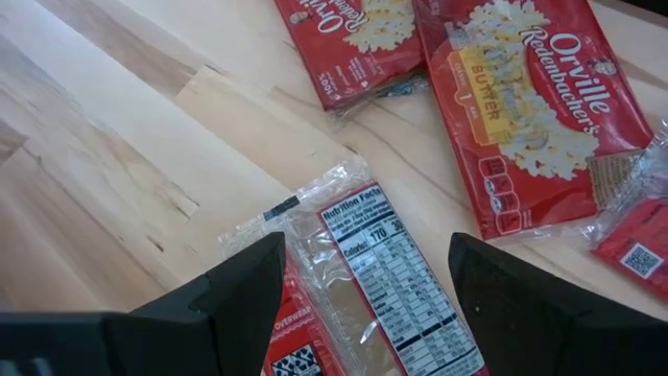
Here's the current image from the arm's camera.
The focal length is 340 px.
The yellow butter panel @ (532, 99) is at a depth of 7.6 in.
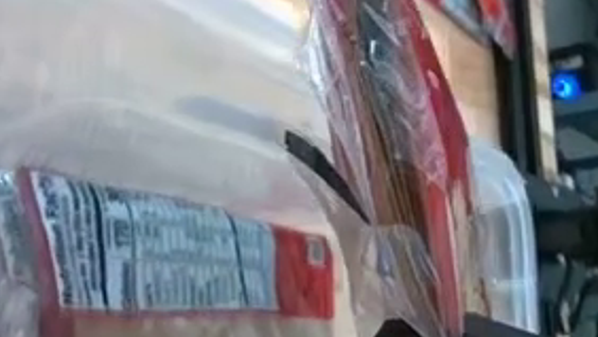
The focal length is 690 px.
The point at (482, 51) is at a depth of 28.4 in.
